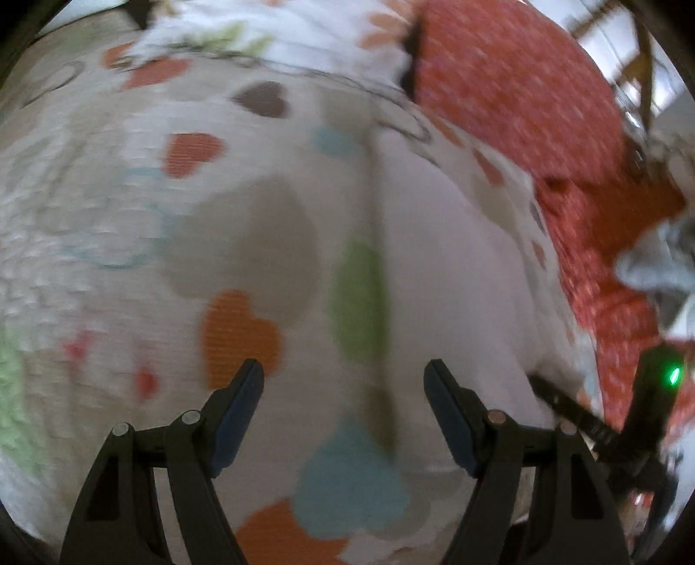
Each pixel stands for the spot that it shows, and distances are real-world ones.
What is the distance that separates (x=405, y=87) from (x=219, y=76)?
13.76 inches

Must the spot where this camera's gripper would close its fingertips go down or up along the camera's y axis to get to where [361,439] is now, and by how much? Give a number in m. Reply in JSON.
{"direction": "down", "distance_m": 0.060}

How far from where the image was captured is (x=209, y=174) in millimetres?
177

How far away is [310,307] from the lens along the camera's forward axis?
173 millimetres

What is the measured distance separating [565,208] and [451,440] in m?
0.698

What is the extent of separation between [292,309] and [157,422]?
4.33 inches

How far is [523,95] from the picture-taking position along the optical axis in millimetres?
352

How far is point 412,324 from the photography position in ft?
0.634

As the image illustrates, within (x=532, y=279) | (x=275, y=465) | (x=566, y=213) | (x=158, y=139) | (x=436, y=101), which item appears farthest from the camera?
(x=566, y=213)

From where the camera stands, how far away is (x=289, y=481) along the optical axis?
126mm

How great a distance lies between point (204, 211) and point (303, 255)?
0.260 ft

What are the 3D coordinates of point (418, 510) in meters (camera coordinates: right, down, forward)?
(0.057, 0.168, 0.149)

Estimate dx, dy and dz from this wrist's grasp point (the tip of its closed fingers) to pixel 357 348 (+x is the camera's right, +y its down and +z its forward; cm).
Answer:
(0.9, 0.3, 4.5)

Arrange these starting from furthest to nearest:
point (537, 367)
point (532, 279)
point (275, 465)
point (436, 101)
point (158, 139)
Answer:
point (436, 101) > point (532, 279) > point (537, 367) > point (158, 139) > point (275, 465)

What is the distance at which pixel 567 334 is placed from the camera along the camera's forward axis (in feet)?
1.212

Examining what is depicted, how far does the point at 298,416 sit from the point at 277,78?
367 mm

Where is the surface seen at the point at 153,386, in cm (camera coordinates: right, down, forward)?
(-10.5, 5.2, 11.4)

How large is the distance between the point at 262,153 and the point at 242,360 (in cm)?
17.4

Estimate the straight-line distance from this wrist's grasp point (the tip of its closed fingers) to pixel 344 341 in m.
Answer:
0.043

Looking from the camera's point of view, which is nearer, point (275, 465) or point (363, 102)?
point (275, 465)

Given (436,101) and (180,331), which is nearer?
(180,331)

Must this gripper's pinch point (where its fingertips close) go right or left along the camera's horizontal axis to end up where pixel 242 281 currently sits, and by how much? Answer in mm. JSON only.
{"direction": "left", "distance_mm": 64}

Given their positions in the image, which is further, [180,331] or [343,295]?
[343,295]

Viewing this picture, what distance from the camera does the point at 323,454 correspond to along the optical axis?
0.141 metres

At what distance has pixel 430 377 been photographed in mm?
103

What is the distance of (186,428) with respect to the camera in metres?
0.062

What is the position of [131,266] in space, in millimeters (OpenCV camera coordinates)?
(-136, -16, 131)
